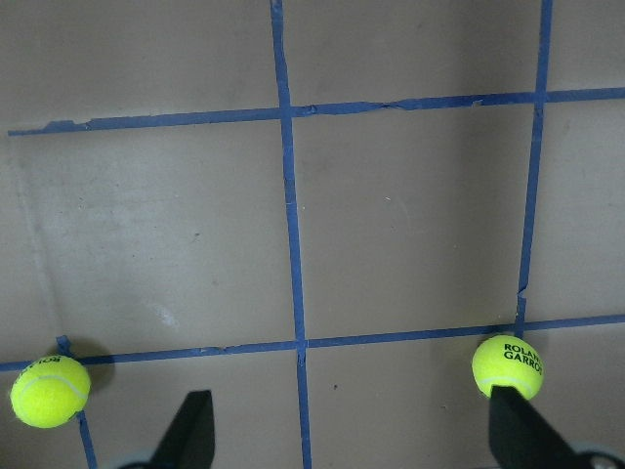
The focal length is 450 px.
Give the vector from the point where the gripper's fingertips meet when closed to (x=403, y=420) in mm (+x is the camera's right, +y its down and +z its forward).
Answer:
(87, 156, 356)

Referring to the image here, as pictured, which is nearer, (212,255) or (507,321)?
(212,255)

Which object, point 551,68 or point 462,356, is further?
point 462,356

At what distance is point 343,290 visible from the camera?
1.523 feet

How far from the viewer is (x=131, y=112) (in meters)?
0.403

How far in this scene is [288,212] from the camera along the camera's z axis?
437 mm

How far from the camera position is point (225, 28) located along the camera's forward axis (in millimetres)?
388

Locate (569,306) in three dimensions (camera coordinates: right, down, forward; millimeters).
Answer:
(271, 81, 486)

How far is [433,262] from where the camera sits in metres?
0.461

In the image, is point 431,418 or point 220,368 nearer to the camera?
point 220,368

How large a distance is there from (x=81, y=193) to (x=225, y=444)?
1.025 ft

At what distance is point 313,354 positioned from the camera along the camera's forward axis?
484 millimetres

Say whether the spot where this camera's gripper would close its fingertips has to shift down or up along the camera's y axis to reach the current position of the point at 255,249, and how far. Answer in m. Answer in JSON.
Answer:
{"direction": "up", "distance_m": 0.042}

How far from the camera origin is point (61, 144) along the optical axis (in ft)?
1.335

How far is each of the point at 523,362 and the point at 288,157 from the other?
11.84 inches

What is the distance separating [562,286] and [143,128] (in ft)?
1.474

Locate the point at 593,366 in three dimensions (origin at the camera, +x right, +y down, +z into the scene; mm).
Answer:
(312, 154, 511)

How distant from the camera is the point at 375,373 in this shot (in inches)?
19.49

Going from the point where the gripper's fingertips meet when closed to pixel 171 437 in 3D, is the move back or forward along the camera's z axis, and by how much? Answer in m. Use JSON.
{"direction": "back", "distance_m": 0.044}

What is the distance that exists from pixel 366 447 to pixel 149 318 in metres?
0.286

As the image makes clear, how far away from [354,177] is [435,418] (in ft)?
0.975

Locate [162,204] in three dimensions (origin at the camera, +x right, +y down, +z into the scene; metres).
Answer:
(-0.148, -0.025, 0.428)

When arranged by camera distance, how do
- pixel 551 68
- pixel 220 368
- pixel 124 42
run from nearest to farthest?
pixel 124 42 → pixel 551 68 → pixel 220 368

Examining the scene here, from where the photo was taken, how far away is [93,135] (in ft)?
1.333

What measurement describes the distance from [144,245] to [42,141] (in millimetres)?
128

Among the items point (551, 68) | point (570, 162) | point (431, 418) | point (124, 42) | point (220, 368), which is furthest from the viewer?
point (431, 418)

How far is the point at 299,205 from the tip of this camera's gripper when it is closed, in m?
0.291
